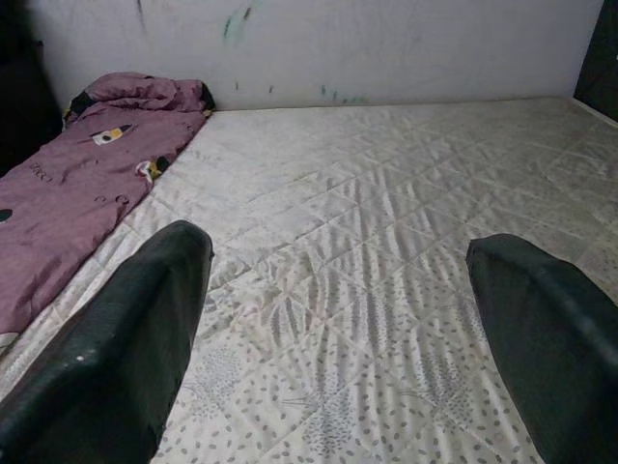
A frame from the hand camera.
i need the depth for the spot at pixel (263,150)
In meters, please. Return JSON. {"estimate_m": 1.092}
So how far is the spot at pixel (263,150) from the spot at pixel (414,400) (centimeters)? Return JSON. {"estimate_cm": 78.9}
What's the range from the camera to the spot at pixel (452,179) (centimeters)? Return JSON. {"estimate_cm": 90.5}
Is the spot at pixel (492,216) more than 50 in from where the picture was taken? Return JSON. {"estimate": false}
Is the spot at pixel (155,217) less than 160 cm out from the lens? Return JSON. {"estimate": true}
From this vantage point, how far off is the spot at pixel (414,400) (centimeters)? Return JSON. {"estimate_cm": 47.5}
